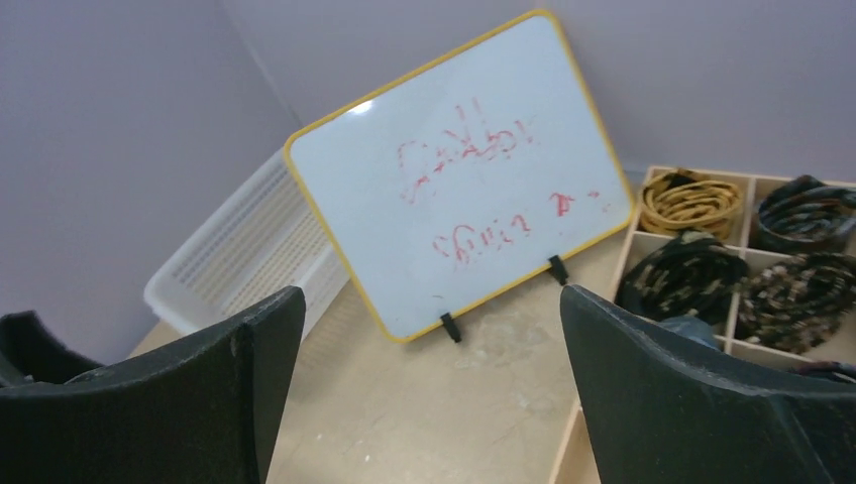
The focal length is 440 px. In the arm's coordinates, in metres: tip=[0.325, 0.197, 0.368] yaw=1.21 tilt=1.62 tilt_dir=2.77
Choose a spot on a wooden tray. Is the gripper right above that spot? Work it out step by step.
Wooden tray: at (571, 453)
Spot straight below the gripper: below the picture
Error right in the picture ≈ 0.028 m
Error up in the picture ≈ 0.039 m
Picture right, in the arm's axes = (cos(yaw), sin(yaw)) = (cos(1.21), sin(1.21)) = (0.353, 0.936)
Picture up, in the arm's axes = (-sin(yaw), cos(yaw)) = (-0.936, 0.353)
Move = error right · picture right + error up · picture up = 0.028 · (0.353, 0.936) + 0.039 · (-0.936, 0.353) = (-0.027, 0.040) m
New position = tip + move = (0.325, 0.197) + (-0.027, 0.040) = (0.298, 0.237) m
Length of the move = √((-0.027)² + 0.040²) = 0.048 m
Lined up (within 0.02 m)? 0.048 ≥ 0.02, so no
